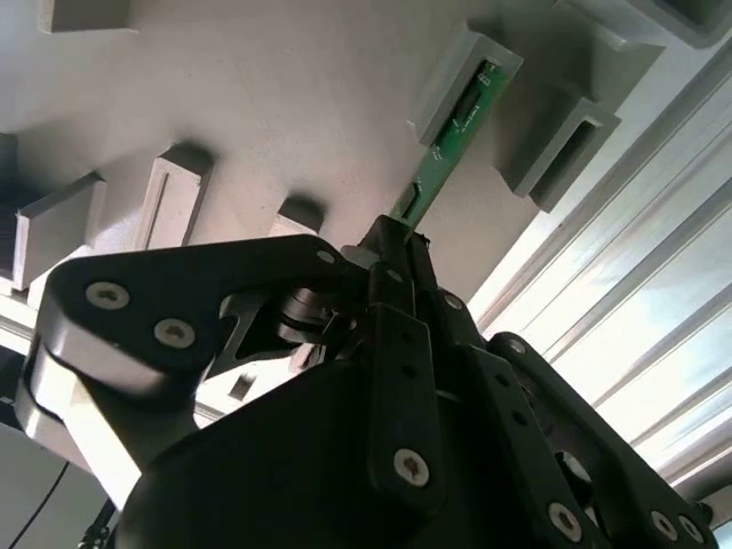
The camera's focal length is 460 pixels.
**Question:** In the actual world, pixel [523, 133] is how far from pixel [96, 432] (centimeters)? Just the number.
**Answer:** 15.4

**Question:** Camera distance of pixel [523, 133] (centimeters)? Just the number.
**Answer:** 16.1

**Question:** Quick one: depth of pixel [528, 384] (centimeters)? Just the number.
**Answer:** 11.4

